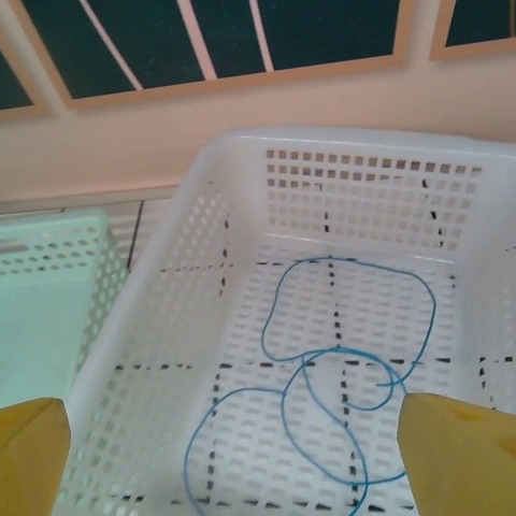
<question>Looking at the image, is the white basket @ [461, 212] to the left or to the right of the gripper's fingertips?
A) right
B) left</question>
<answer>A) right</answer>
<question>Would the fingertips undershoot the level of the white basket @ [461, 212] were the gripper moved 13 centimetres forward along its axis?
A) No
B) Yes</question>
<answer>B) Yes</answer>
